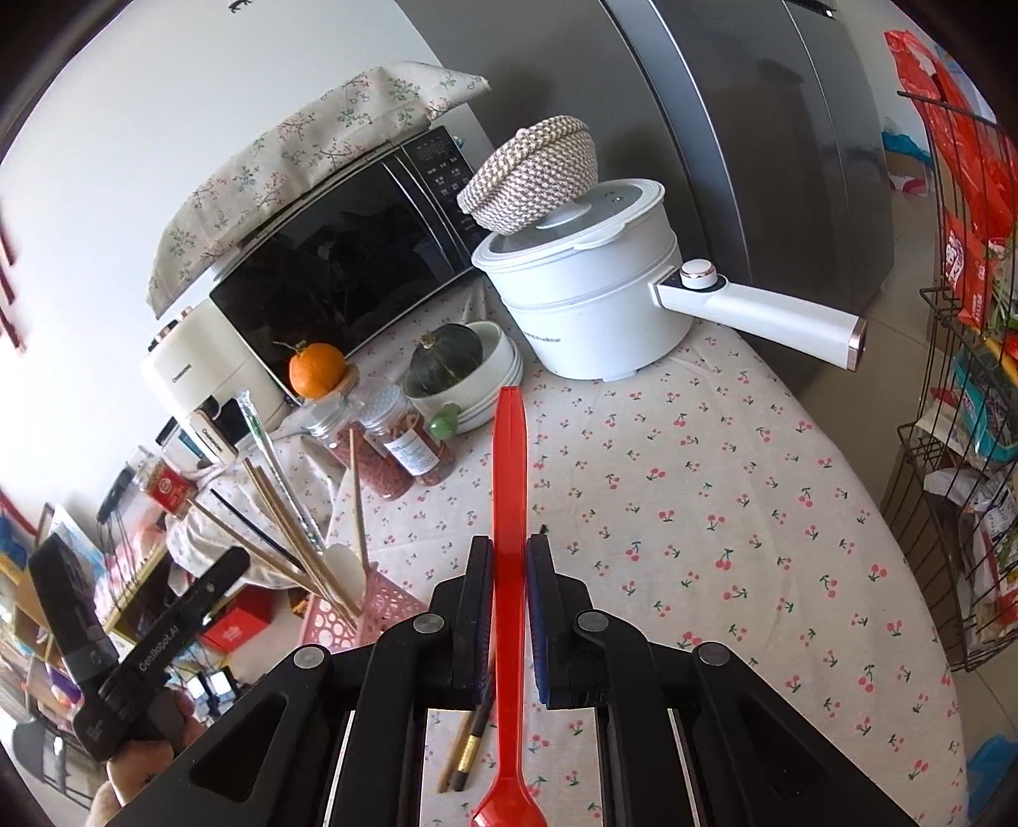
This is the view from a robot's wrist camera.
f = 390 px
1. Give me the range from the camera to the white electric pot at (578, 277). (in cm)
33.9 centimetres
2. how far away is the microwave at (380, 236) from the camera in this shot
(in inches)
20.0 inches
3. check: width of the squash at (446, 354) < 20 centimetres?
yes
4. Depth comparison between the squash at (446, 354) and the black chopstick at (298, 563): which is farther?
the squash
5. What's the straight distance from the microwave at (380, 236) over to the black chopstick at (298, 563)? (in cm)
47.2 centimetres
